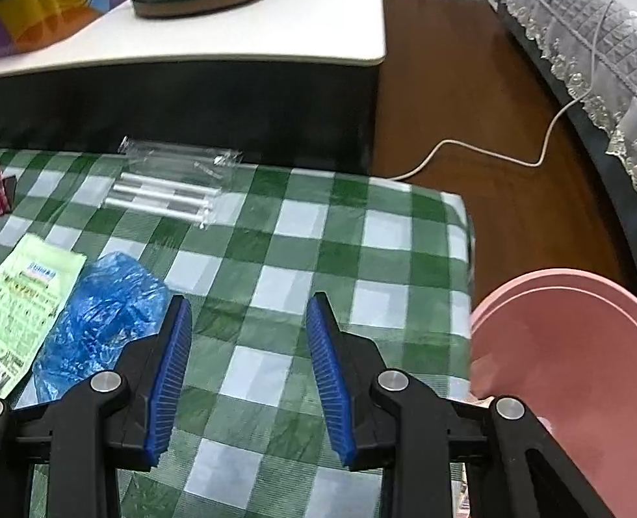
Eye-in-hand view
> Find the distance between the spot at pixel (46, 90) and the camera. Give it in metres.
about 0.268 m
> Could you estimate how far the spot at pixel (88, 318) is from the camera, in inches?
about 7.9 in
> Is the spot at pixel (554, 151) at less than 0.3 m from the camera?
no
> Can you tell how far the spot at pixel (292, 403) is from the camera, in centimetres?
about 19.9 cm
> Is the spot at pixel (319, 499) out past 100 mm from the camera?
yes
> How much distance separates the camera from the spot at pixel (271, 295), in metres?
about 0.239 m
